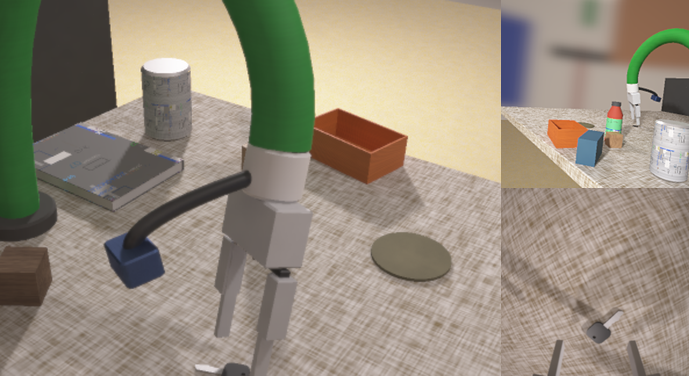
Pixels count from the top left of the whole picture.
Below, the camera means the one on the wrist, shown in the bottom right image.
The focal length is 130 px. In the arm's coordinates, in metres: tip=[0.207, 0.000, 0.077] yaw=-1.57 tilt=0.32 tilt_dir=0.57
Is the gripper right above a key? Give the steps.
Key: pixel (602, 328)
Going straight down, the gripper lands at: (598, 335)
Offset right in the picture ≈ 0.004 m
Offset up in the picture ≈ 0.010 m
Picture right, in the arm's axes = (cos(yaw), sin(yaw)) = (cos(-1.57), sin(-1.57)) = (0.001, -1.000)
Picture up, in the arm's axes = (-sin(yaw), cos(yaw)) = (1.000, 0.001)
Move = offset right × picture right + offset up × picture up = 0.004 × (0.001, -1.000) + 0.010 × (1.000, 0.001) = (0.010, -0.004) m
New position = tip + move = (0.207, 0.000) + (0.010, -0.004) = (0.217, -0.004) m
Length of the move = √(0.010² + (-0.004)²) = 0.011 m
Lined up (within 0.02 m)? 0.011 < 0.02, so yes
